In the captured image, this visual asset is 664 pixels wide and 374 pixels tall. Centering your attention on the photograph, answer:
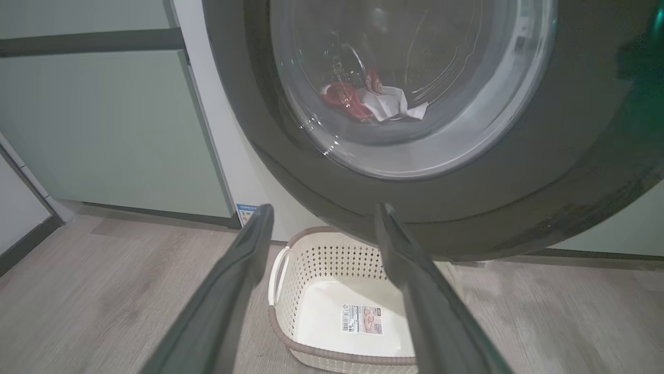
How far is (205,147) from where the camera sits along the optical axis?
521mm

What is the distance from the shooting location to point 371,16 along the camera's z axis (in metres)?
0.406

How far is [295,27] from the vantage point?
1.268 ft

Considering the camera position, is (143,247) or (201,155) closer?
(201,155)

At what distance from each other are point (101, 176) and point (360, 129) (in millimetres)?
661

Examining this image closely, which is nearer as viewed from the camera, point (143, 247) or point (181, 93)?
point (181, 93)

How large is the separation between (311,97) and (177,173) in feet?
1.195

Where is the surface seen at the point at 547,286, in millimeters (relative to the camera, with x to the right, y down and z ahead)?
(529, 220, 601)

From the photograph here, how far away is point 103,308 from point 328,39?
0.756 m

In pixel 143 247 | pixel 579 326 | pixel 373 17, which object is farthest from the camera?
pixel 143 247

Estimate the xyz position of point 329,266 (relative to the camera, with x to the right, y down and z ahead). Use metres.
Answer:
(-0.005, 0.162, 0.594)

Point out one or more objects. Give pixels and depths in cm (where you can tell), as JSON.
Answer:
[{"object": "basket", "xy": [332, 259], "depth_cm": 58.2}, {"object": "door glass", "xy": [456, 119]}]

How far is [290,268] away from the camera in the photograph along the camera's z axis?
0.504m

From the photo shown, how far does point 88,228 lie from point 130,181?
0.327 metres

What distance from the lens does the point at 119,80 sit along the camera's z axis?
17.91 inches

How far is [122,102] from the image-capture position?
483 mm

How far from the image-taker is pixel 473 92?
387mm

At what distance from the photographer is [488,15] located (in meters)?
0.338
